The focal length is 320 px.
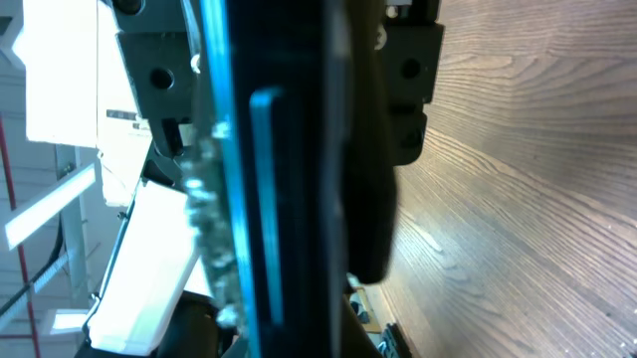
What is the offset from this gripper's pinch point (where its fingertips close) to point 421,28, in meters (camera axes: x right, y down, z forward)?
(0.034, -0.083, 0.009)

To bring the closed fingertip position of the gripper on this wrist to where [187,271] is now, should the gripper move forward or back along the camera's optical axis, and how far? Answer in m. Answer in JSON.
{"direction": "forward", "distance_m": 0.148}

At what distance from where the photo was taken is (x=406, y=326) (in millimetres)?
566

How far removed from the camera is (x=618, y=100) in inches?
10.46

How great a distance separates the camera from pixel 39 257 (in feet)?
10.709

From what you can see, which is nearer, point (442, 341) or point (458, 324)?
point (458, 324)

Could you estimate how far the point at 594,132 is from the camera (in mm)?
281

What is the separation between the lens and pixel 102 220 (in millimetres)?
3373

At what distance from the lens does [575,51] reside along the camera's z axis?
11.97 inches

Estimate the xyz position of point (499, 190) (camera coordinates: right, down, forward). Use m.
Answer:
(0.220, 0.016, 0.384)

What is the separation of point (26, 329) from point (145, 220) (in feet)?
14.395

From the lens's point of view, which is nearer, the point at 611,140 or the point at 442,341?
the point at 611,140

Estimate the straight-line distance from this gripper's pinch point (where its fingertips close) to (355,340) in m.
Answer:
0.035

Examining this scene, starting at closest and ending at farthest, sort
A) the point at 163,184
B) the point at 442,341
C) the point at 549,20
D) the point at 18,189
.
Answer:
1. the point at 163,184
2. the point at 549,20
3. the point at 442,341
4. the point at 18,189

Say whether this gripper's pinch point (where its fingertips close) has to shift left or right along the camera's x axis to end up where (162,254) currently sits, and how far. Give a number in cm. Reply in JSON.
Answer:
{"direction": "left", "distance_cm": 10.9}

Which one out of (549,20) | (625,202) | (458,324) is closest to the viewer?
(625,202)

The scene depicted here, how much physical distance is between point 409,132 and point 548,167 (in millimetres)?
289

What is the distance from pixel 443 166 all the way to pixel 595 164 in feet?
0.735

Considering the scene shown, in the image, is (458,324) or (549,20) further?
(458,324)

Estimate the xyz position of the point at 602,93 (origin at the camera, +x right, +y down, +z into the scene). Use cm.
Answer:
(24.9, -7.3, 27.8)

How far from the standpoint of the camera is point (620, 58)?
10.50 inches

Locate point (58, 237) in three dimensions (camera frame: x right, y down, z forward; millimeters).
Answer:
(-2636, 613, 3270)

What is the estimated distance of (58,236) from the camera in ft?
10.717

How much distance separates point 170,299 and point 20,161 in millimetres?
3895

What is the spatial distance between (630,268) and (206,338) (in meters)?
0.376

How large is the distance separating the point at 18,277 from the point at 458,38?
4.337 metres

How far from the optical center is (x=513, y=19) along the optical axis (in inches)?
14.99
